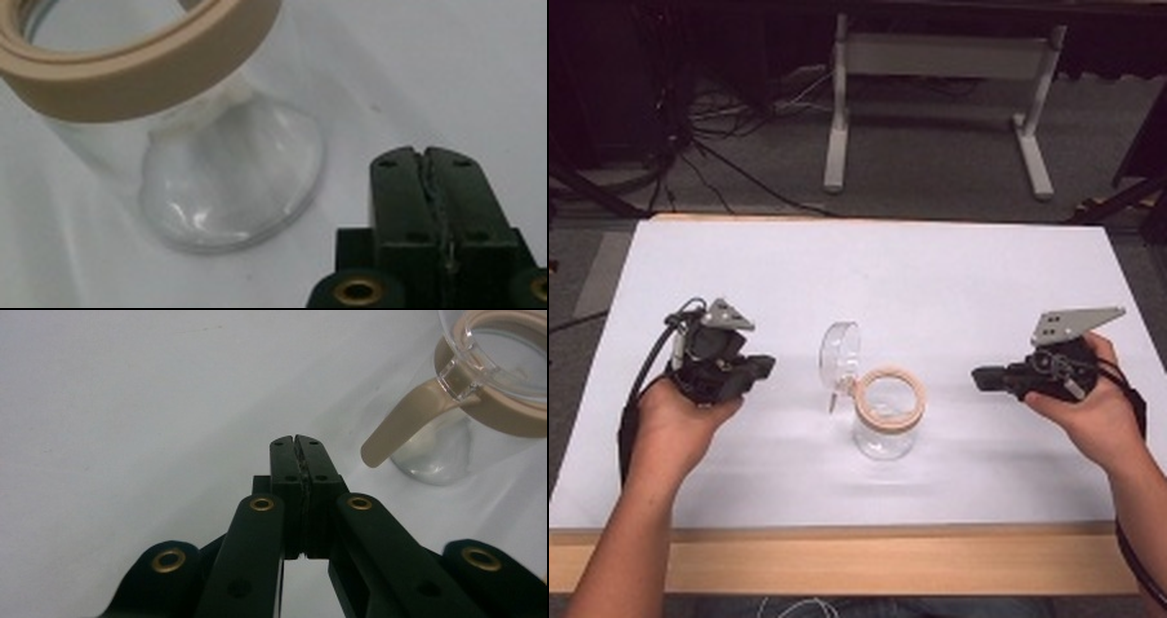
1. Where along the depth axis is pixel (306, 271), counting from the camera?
20.0 centimeters
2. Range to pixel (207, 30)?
13.7 centimeters
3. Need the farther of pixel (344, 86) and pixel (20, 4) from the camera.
pixel (344, 86)
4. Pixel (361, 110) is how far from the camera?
23.3 centimeters
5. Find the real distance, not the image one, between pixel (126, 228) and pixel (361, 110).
10.0 centimeters
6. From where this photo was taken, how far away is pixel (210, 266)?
21.2 centimeters
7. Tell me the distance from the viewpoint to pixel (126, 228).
23.0 centimeters
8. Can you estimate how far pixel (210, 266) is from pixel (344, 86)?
9.0 centimeters
